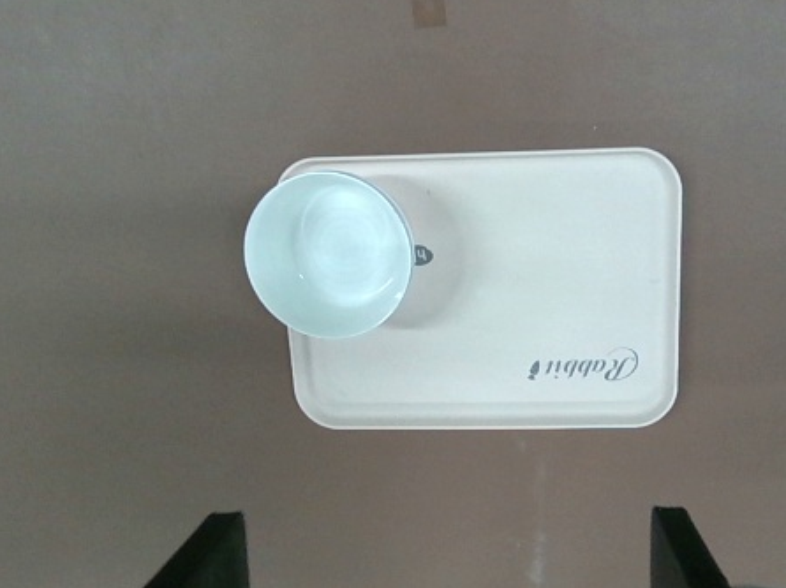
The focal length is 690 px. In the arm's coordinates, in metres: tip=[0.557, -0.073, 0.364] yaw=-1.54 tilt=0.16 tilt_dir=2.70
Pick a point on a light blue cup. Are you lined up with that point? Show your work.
Light blue cup: pixel (326, 240)
Going straight down, the gripper lands at: (517, 233)
Offset right in the image ≈ -0.145 m
Offset up in the image ≈ -0.002 m
Image right, in the arm's axes = (cos(yaw), sin(yaw)) = (cos(-1.54), sin(-1.54)) = (0.031, -1.000)
Image up, in the arm's axes = (-sin(yaw), cos(yaw)) = (1.000, 0.031)
Move = offset right · image right + offset up · image up = -0.145 · (0.031, -1.000) + (-0.002) · (1.000, 0.031) = (-0.006, 0.145) m
Target = tip + move = (0.557, -0.073) + (-0.006, 0.145) = (0.551, 0.072) m
Distance to move = √((-0.006)² + 0.145²) = 0.145 m
Lined up (within 0.02 m)? 0.145 ≥ 0.02, so no
